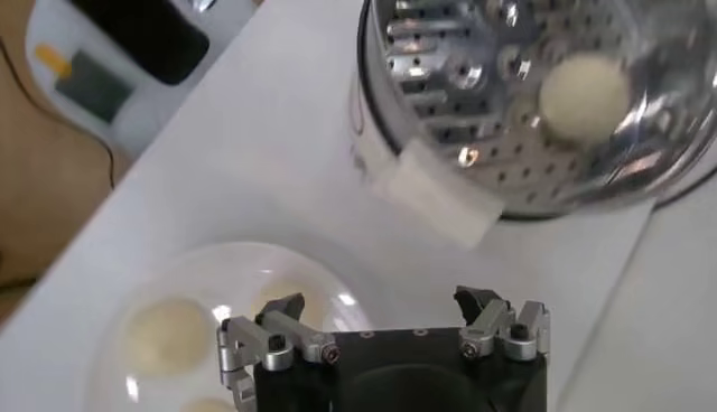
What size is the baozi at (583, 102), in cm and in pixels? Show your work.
True size ≈ 8.1 cm
Edges: (583, 53), (583, 144)
Apparent size = 144 - 53 = 91 px
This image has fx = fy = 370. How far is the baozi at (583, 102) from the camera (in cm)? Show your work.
Distance = focal length · true size / apparent size = 370 · 8.1 / 91 = 32.9 cm
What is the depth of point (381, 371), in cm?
13.9
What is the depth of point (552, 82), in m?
0.332
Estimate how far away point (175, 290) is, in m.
0.410
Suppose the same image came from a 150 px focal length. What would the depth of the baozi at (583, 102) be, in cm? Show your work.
Distance = focal length · true size / apparent size = 150 · 8.1 / 91 = 13.4 cm
